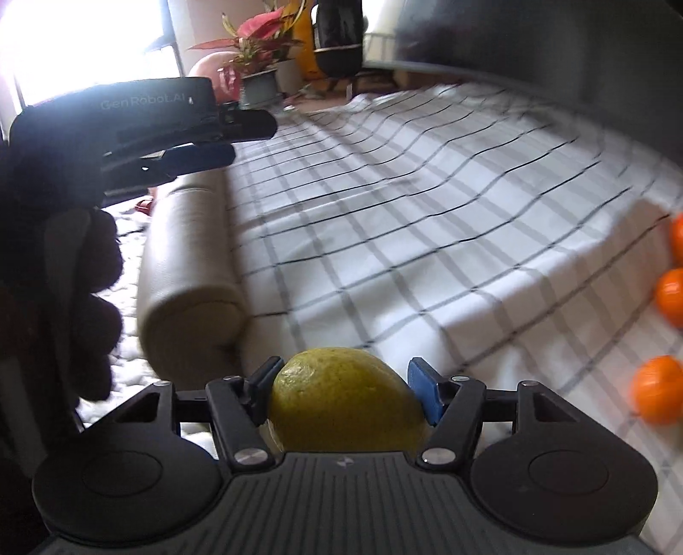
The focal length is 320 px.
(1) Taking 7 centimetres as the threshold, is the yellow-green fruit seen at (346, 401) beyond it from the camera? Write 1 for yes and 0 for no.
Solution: 1
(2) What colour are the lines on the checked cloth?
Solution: Black and grey
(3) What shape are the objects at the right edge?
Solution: They are round, like small balls.
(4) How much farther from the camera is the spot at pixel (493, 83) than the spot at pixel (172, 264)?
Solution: 16.9 centimetres
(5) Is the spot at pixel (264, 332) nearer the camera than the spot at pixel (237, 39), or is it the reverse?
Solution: The spot at pixel (264, 332)
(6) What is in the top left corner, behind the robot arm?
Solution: It is a bright window.
